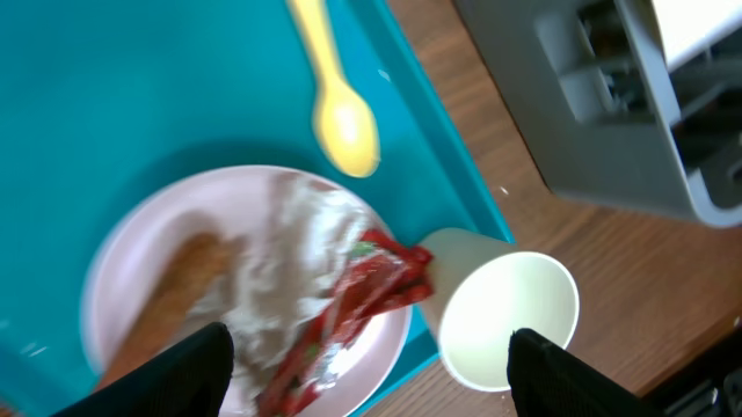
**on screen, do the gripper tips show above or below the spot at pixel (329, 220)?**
In the camera image, the gripper tips are below the spot at pixel (329, 220).

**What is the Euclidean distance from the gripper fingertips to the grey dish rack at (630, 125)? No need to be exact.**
My estimate: 17cm.

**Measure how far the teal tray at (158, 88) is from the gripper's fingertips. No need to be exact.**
I estimate 19cm.

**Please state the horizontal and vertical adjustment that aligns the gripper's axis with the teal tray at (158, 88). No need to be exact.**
You'd move 12cm to the left and 4cm up.

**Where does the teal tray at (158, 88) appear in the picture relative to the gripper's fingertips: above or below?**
In the picture, the teal tray at (158, 88) is above the gripper's fingertips.

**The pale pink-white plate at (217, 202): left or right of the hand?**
I'm going with left.

